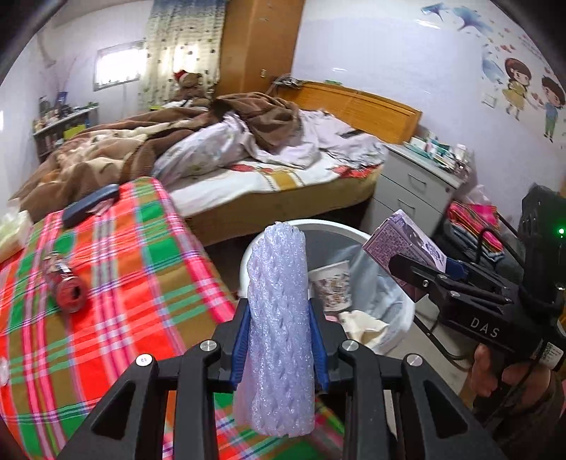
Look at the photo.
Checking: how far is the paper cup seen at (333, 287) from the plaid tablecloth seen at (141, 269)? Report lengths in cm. Just about 28.6 cm.
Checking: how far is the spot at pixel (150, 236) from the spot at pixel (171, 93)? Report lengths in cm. Just about 248.6 cm.
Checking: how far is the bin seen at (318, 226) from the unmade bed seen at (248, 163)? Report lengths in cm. Just about 58.8 cm.
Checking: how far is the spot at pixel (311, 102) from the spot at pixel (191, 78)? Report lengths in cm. Just about 141.7 cm.
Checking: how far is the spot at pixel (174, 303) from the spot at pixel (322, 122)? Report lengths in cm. Just about 139.7 cm.
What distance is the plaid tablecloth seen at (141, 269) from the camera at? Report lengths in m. It's about 0.239 m away.
